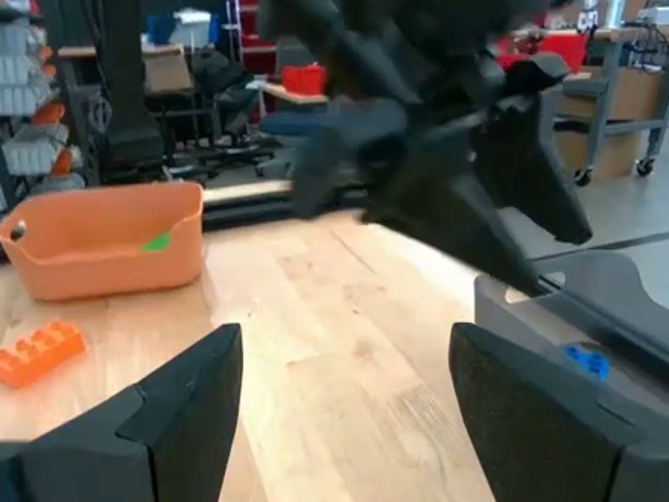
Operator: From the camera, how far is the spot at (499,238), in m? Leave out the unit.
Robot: 0.206
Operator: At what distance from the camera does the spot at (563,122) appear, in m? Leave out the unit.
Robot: 3.408
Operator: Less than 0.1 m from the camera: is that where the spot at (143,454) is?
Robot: yes
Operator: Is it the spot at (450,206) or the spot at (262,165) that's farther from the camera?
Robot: spot at (262,165)
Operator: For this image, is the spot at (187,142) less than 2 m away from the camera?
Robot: no
